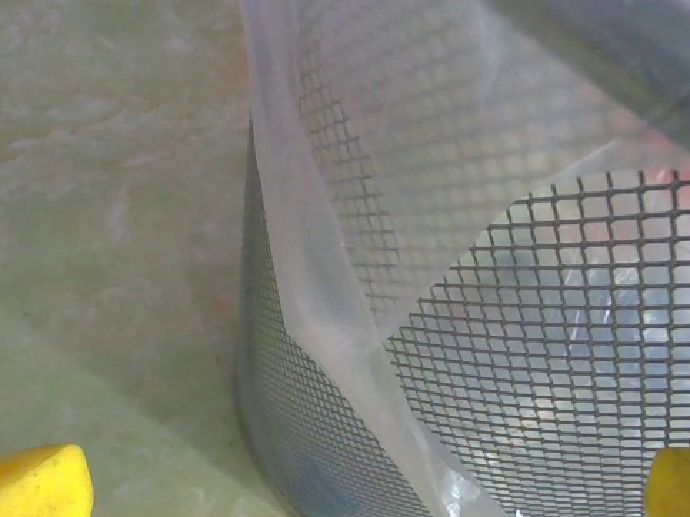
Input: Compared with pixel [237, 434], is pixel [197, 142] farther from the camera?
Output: yes
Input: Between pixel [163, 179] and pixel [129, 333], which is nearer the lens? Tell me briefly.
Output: pixel [129, 333]
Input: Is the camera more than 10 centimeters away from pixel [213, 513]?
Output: yes
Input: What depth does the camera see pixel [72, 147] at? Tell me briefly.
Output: Estimated at 37.0 centimeters.
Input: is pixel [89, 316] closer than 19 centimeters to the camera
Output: no
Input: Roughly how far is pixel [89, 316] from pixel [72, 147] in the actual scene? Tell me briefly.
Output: Somewhere around 12.7 centimeters.
